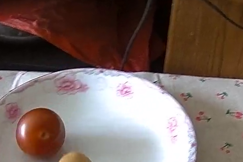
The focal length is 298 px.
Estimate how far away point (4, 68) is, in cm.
43.3
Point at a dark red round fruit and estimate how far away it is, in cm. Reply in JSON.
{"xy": [40, 132], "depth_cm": 23.4}
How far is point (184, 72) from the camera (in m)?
0.34
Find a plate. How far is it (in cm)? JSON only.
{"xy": [182, 147], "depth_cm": 22.8}
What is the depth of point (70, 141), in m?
0.27
